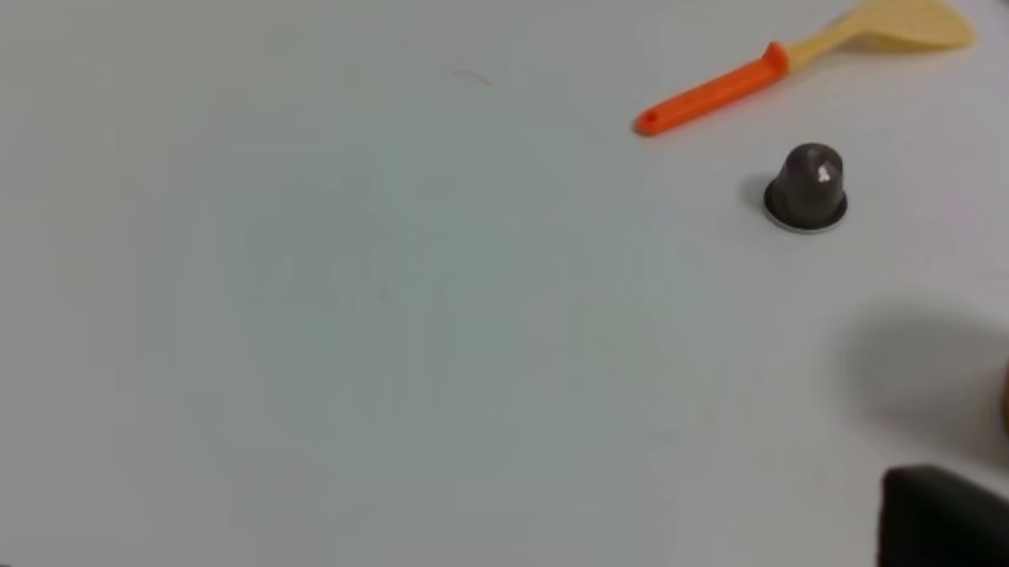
Find the capsule. Give the pixel, then the depth in millimetres.
(808, 188), 468 mm
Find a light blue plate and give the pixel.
I can't answer that: there isn't a light blue plate in the photo.
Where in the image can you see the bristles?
I can't see the bristles here.
